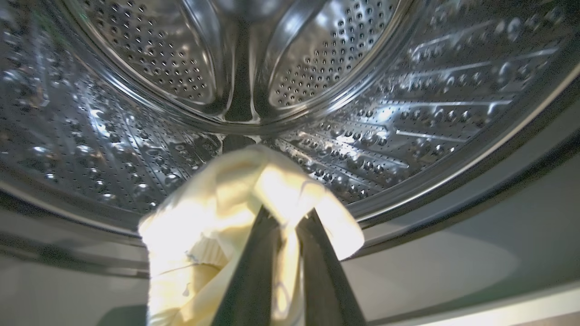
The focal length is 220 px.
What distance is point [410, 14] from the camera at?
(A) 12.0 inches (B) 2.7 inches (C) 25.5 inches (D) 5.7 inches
(A)
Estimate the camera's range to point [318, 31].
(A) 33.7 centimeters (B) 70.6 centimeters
(A)
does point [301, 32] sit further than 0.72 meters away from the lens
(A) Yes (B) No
(B)
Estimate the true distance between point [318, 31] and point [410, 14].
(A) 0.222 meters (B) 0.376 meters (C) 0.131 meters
(C)
